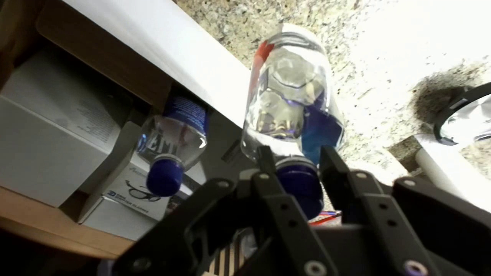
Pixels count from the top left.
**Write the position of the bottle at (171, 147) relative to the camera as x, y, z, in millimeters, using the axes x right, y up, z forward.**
(-73, -8, 270)

